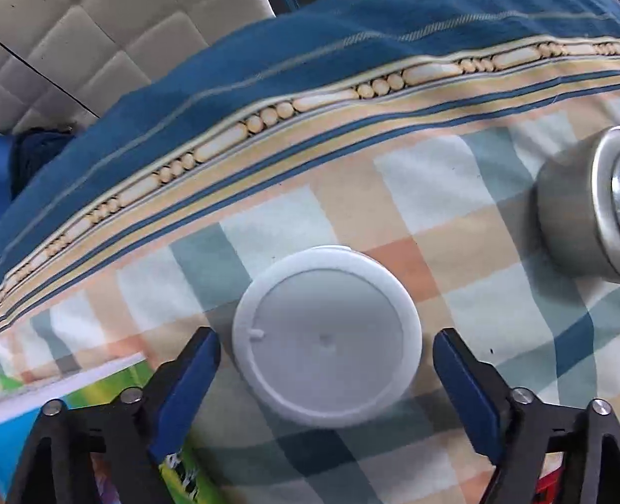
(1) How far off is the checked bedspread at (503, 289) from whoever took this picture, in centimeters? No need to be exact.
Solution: 12 cm
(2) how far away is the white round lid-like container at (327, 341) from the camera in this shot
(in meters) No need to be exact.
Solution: 0.11 m
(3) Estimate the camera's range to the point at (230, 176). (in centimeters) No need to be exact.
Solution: 14 cm
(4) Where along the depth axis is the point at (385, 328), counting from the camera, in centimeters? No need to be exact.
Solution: 11 cm
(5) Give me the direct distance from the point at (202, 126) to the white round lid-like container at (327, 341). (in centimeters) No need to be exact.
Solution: 12 cm
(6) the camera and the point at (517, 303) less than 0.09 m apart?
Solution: No
